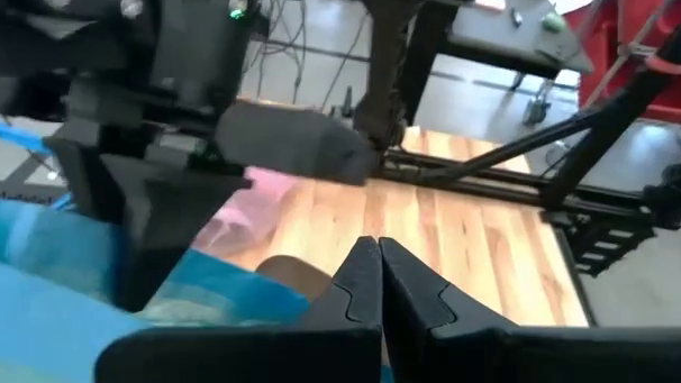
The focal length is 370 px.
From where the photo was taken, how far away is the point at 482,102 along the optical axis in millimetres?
2457

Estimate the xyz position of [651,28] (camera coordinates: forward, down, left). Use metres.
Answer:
(1.506, -0.684, -1.304)

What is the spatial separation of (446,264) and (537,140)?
26.0 centimetres

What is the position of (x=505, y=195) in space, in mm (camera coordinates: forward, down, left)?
(717, 9, -326)

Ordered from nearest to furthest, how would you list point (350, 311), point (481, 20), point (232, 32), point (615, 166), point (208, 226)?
point (350, 311)
point (232, 32)
point (208, 226)
point (481, 20)
point (615, 166)

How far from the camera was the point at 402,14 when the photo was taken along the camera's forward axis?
0.407 m

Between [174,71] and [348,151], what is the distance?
2.82 inches

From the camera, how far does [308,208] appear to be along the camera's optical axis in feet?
2.069

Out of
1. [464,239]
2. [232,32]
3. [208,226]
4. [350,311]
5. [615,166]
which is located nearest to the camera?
[350,311]

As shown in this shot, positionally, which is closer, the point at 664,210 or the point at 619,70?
the point at 664,210

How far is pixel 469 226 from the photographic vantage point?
66.2cm

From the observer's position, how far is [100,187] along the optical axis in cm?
14.9

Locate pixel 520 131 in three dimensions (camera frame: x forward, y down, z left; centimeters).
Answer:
(227.2, -37.4, -113.5)

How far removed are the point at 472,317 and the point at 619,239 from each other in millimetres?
892

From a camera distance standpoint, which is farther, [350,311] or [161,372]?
[350,311]

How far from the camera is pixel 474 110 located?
2370 millimetres

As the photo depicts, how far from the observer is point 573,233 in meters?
0.755

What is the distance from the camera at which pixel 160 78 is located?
12.8 cm

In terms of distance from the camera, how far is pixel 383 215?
0.647m

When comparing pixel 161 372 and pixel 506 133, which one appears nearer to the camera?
pixel 161 372

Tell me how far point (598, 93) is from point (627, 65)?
158 millimetres

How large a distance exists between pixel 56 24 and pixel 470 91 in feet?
8.926

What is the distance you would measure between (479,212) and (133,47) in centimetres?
66.6
